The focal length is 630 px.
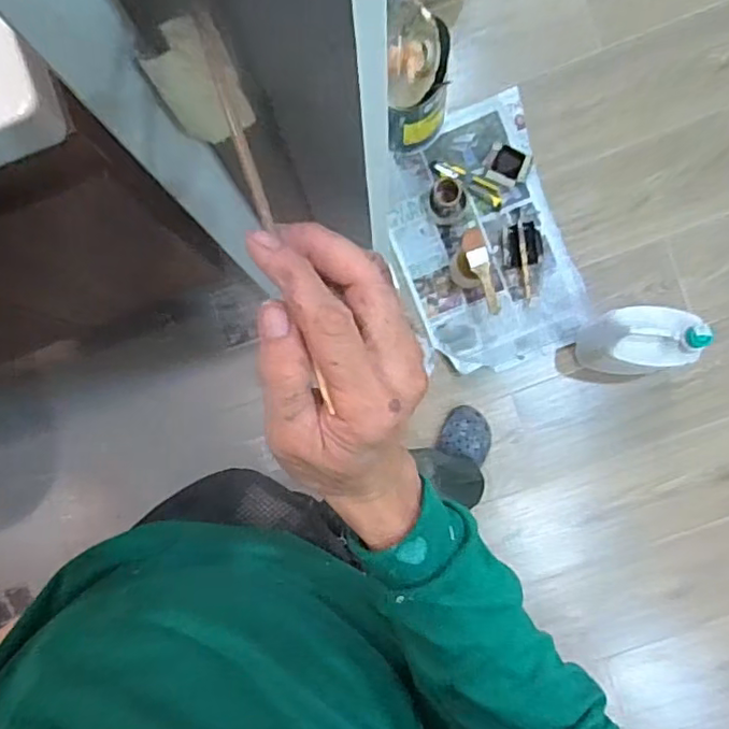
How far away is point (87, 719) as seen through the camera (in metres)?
0.28

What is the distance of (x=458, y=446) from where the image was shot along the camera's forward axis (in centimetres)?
127.1

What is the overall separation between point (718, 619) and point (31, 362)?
1.56m

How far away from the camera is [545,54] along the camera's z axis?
1.45 m

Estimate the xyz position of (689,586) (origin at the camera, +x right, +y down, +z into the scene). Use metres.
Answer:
(0.695, 0.481, 1.296)

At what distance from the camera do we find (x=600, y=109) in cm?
135.1

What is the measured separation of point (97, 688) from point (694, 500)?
4.463ft

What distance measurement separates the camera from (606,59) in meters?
1.33

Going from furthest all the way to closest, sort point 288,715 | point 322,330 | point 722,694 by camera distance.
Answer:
point 722,694 → point 288,715 → point 322,330

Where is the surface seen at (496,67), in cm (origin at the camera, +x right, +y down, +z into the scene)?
(28.2, -62.2, 146.2)

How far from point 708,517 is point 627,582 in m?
0.23

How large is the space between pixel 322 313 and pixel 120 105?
0.24 m

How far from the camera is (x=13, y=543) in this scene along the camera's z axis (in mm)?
1390

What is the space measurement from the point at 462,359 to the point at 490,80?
61.0cm

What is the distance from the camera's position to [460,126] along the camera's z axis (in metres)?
1.38

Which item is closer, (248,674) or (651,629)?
(248,674)

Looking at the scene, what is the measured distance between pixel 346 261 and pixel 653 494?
4.304 feet

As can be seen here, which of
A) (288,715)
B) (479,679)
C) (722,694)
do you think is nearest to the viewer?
(288,715)

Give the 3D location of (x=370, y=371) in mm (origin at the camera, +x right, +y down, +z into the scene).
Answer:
(2, 5, 261)

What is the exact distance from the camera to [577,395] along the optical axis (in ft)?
4.37

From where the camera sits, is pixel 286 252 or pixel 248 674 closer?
pixel 286 252

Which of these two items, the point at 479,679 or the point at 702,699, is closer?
the point at 479,679

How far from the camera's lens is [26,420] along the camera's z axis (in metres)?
1.37
